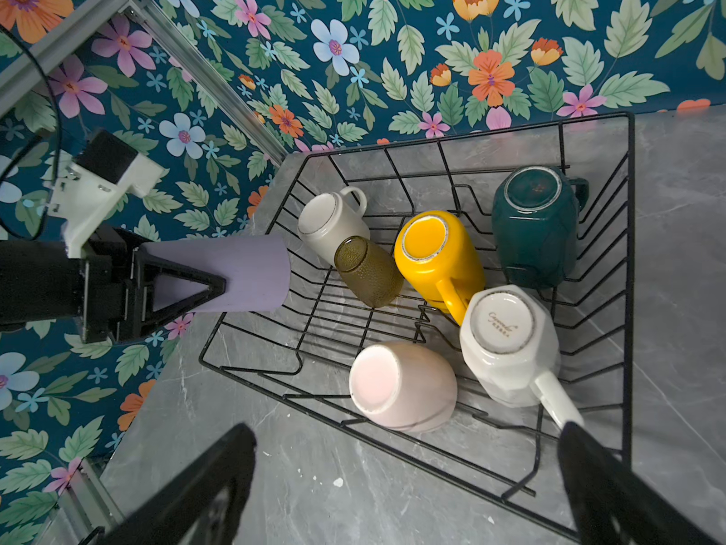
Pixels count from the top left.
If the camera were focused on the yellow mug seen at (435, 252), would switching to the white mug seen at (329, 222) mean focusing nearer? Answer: no
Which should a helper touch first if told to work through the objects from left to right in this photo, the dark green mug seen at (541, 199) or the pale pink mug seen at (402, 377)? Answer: the pale pink mug
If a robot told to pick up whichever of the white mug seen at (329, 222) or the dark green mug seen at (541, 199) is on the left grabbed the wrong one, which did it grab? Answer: the dark green mug
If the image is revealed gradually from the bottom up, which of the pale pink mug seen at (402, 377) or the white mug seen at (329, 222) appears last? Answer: the white mug
